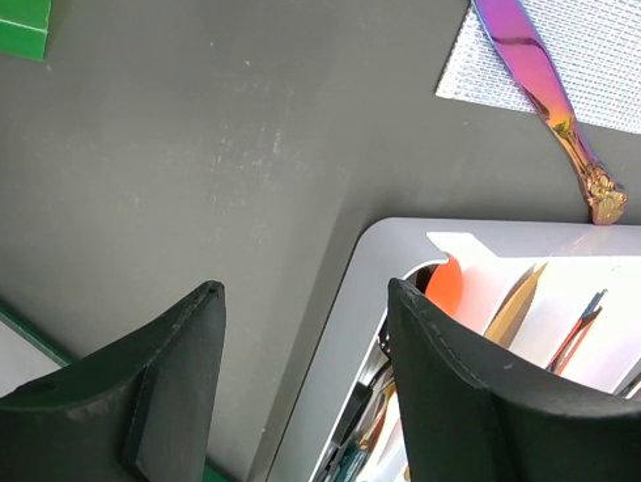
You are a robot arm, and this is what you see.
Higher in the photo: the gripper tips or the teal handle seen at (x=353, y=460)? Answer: The gripper tips.
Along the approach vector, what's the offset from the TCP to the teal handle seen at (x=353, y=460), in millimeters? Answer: 20 mm.
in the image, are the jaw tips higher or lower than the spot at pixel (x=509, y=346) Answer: Higher.
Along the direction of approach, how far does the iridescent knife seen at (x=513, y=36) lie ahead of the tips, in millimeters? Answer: 121 mm.
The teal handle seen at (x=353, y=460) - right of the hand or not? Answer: Yes.
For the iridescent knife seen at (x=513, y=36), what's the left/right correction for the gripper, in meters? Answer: 0.089 m to the right.
